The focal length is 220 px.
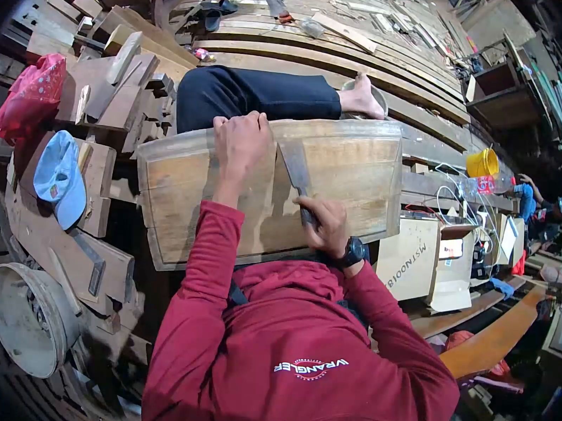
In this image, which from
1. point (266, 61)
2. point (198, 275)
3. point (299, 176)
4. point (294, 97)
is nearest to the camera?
point (198, 275)

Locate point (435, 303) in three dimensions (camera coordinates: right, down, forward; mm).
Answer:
(576, 353, 598)

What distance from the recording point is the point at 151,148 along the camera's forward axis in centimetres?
36.5

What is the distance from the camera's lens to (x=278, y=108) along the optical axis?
42.3 cm

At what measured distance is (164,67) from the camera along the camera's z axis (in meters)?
0.682

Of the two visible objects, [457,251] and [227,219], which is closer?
[227,219]

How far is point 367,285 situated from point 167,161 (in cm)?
46.4

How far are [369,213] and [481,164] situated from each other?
1.826 m

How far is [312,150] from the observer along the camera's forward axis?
40.8cm

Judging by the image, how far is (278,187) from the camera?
1.335 ft

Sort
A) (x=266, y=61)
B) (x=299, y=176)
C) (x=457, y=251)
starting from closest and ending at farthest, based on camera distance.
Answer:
(x=299, y=176), (x=457, y=251), (x=266, y=61)

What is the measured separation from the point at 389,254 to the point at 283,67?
1.044m

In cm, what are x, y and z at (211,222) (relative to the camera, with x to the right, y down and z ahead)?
(-11.4, 1.9, 34.4)

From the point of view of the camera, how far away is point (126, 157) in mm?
498

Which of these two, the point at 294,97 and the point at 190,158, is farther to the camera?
the point at 294,97

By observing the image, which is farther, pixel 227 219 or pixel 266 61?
pixel 266 61

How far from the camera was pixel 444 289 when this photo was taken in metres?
0.623

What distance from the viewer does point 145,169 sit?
0.365 meters

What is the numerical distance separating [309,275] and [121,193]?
651mm

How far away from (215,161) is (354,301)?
0.398 metres

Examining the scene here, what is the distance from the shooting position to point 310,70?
1032 mm

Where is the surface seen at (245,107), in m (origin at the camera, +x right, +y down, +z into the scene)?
(-0.075, -0.215, 0.412)

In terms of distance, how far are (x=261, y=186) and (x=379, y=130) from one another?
0.964ft
